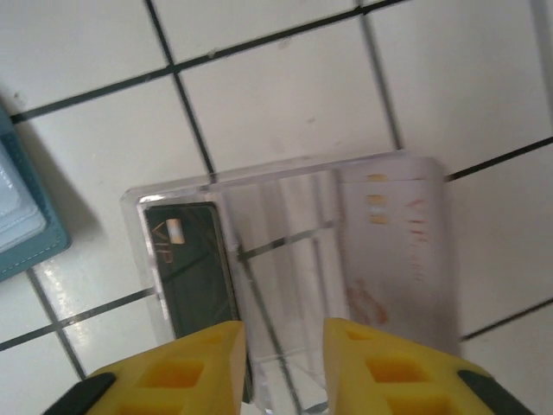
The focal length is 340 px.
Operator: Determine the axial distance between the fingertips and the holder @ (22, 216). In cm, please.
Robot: 6.2 cm
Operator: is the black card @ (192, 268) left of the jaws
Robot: Yes
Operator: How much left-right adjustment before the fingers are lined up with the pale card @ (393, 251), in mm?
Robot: Right 43 mm
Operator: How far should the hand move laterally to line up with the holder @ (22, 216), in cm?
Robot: Left 11.3 cm
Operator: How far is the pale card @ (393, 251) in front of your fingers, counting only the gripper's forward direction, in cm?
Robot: 4.2 cm
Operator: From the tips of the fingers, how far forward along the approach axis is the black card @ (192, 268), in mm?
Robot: 43 mm
